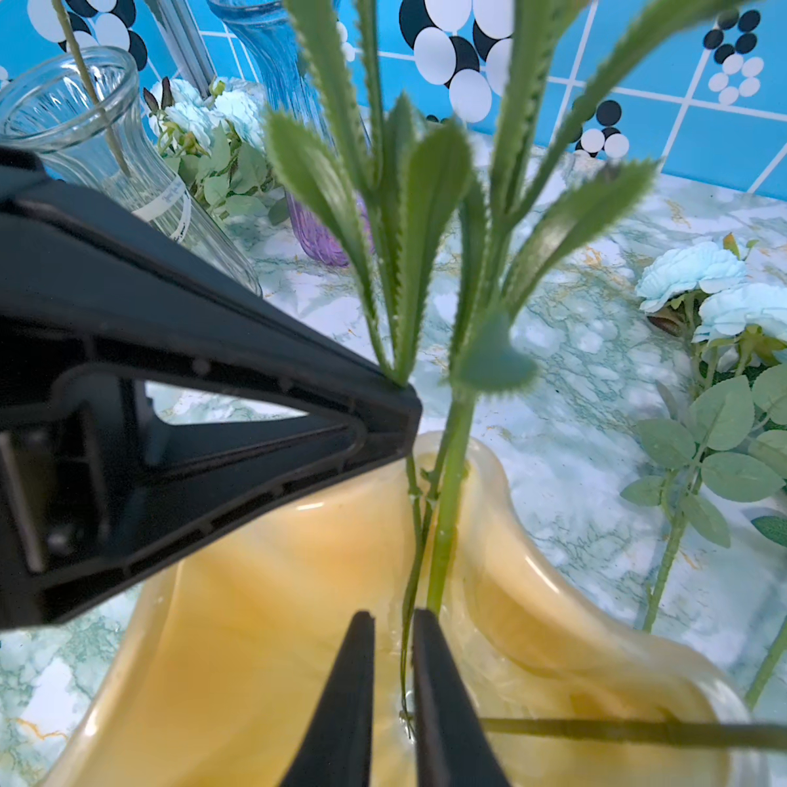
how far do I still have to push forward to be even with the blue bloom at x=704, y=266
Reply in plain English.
The blue bloom at x=704, y=266: 11.3 in.
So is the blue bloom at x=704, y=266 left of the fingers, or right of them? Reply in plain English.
Right!
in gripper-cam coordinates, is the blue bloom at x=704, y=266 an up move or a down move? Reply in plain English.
Move the hand up.
